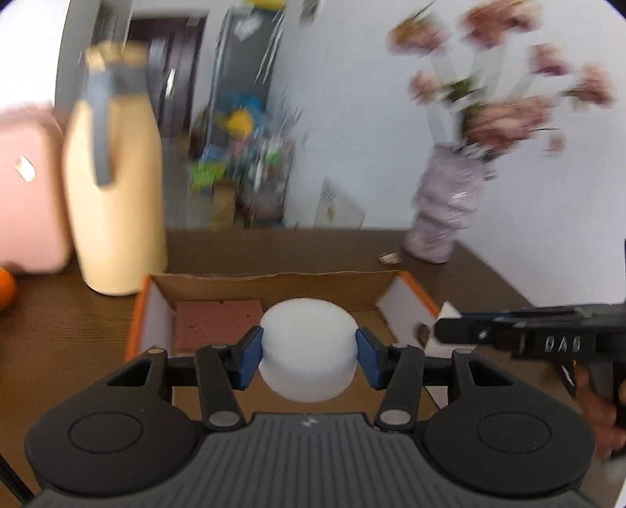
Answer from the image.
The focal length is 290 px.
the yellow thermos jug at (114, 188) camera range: 26.4 cm.
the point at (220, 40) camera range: 208.9 cm.
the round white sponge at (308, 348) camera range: 12.3 cm.
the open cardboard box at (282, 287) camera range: 34.7 cm.
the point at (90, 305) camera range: 30.4 cm.
